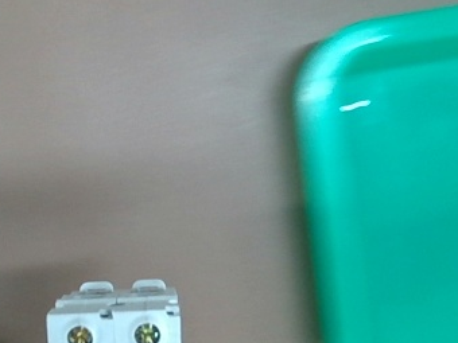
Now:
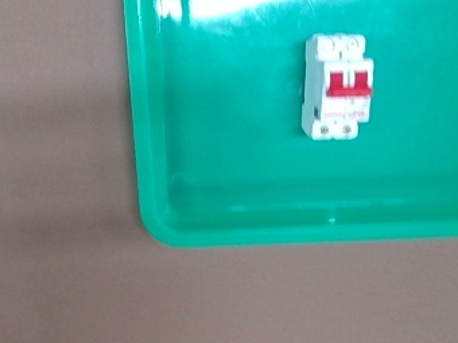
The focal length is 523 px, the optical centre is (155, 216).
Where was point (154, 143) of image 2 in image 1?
[358, 340]
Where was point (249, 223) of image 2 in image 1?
out of view
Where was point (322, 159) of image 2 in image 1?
out of view
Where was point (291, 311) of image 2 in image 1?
out of view
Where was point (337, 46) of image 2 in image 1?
out of view
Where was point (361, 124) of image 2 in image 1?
out of view
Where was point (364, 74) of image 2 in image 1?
out of view
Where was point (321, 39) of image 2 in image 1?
out of view
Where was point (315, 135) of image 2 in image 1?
out of view
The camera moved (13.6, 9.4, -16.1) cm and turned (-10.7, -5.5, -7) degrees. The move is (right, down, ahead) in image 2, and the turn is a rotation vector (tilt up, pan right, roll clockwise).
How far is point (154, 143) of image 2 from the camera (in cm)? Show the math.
Match in image 1: (358, 340)
Lens distortion: small
Corrected for the turn = (358, 340) rotated by (10.7, 5.5, 7) degrees = (400, 270)
Disparity in x = 400 - 154 = 246 px
Pixels from centre = 400 - 155 = 245 px
Depth = (focal length * move right - pixels from centre * move ahead) / disparity = (523 * 13.6 - 245 * (-16.1)) / 246 = (7112.8 - (-3944.5)) / 246 = 11057.3 / 246 = 44.9 cm
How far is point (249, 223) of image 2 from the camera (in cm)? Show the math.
Match in image 1: out of view, so can't triangulate
Estimated depth ~ 46.3 cm
